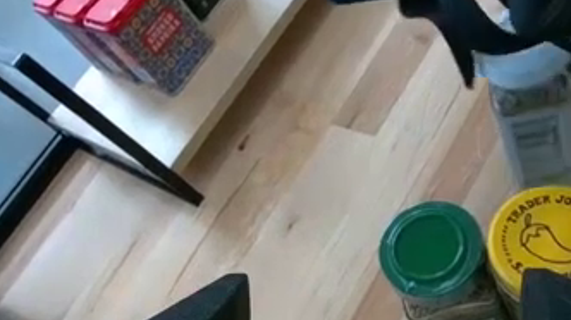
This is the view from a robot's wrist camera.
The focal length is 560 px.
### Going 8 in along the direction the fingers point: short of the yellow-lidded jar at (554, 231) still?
No.

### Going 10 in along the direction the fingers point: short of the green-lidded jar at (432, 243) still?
No.

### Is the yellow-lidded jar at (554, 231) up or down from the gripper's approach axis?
Down.

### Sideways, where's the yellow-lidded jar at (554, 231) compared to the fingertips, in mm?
Right 77 mm.

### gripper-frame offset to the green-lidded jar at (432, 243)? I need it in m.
Right 0.034 m; down 0.042 m; forward 0.118 m.

